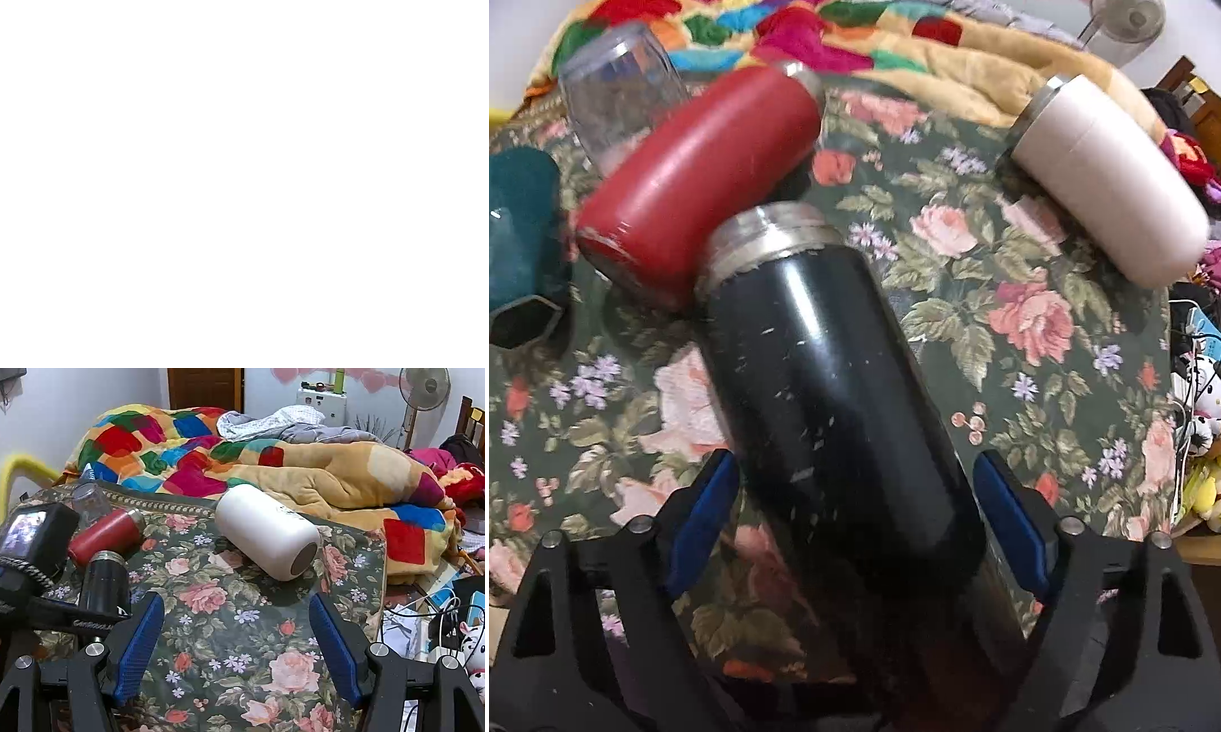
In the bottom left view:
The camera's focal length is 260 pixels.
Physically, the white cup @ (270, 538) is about 150 millimetres in length.
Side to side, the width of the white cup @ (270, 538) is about 81 millimetres.
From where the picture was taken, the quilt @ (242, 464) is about 833 millimetres away.
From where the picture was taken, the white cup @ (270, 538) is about 308 millimetres away.
